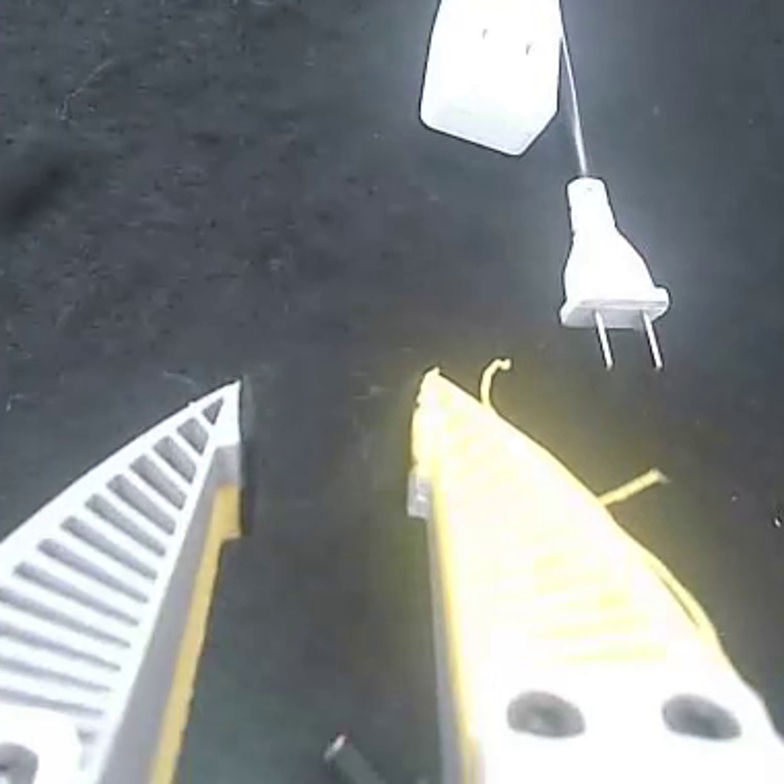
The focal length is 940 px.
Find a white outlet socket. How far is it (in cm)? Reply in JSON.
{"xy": [494, 50], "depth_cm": 23.0}
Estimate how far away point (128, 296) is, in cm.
20.1
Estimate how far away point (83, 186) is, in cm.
21.0
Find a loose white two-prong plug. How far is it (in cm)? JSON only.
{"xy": [611, 269], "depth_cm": 22.3}
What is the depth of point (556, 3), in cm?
24.6
